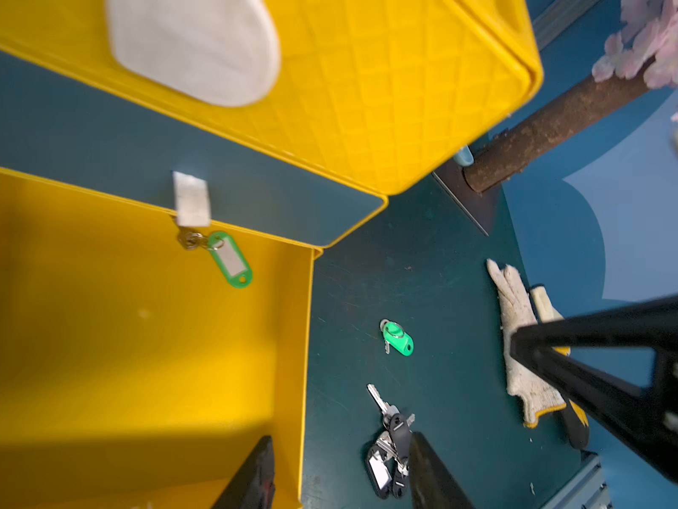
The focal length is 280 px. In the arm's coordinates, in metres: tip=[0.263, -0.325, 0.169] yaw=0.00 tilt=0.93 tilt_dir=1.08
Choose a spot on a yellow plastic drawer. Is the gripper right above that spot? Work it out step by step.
Yellow plastic drawer: pixel (123, 372)
Spot straight below the gripper: (237, 396)
Gap right in the image: about -0.074 m
Gap up in the image: about 0.017 m
Image right, in the arm's axes = (cos(yaw), sin(yaw)) = (cos(0.00), sin(0.00)) = (1.000, 0.000)
Image up, in the arm's axes = (-sin(yaw), cos(yaw)) = (0.000, 1.000)
Move = gap right * image right + gap up * image up = -0.074 * (1.000, 0.000) + 0.017 * (0.000, 1.000) = (-0.074, 0.017) m
Goal = tip + move = (0.263, -0.325) + (-0.074, 0.017) = (0.189, -0.308) m
Distance to move = sqrt((-0.074)^2 + 0.017^2) = 0.076 m
Lined up (within 0.02 m)? 0.076 >= 0.02, so no
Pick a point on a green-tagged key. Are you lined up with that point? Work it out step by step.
Green-tagged key: pixel (396, 338)
Spot straight below the gripper: (237, 396)
Gap right in the image: about 0.163 m
Gap up in the image: about 0.048 m
Image right, in the arm's axes = (cos(yaw), sin(yaw)) = (cos(0.00), sin(0.00)) = (1.000, 0.000)
Image up, in the arm's axes = (-sin(yaw), cos(yaw)) = (0.000, 1.000)
Move = gap right * image right + gap up * image up = 0.163 * (1.000, 0.000) + 0.048 * (0.000, 1.000) = (0.163, 0.048) m
Goal = tip + move = (0.263, -0.325) + (0.163, 0.048) = (0.426, -0.277) m
Distance to move = sqrt(0.163^2 + 0.048^2) = 0.170 m
Lined up (within 0.02 m)? 0.170 >= 0.02, so no
